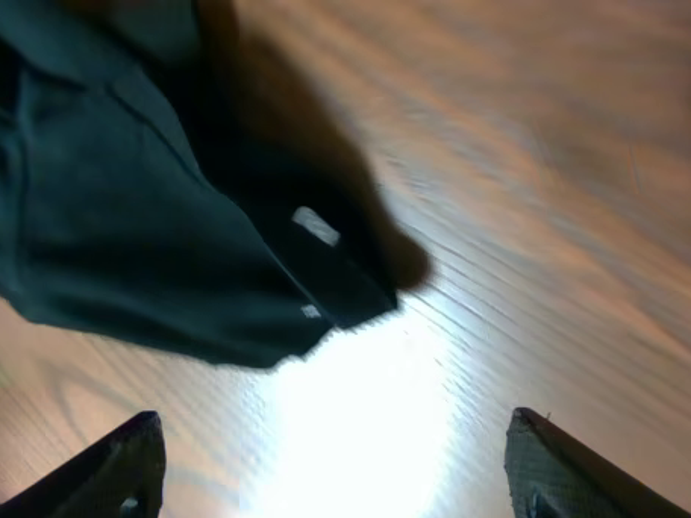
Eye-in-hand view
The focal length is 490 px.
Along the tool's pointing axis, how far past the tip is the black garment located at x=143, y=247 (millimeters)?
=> 130 mm
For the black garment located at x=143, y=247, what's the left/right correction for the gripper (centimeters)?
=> 8.4 cm to the left
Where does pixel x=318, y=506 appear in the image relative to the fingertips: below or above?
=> below
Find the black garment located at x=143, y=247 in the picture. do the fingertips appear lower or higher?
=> lower
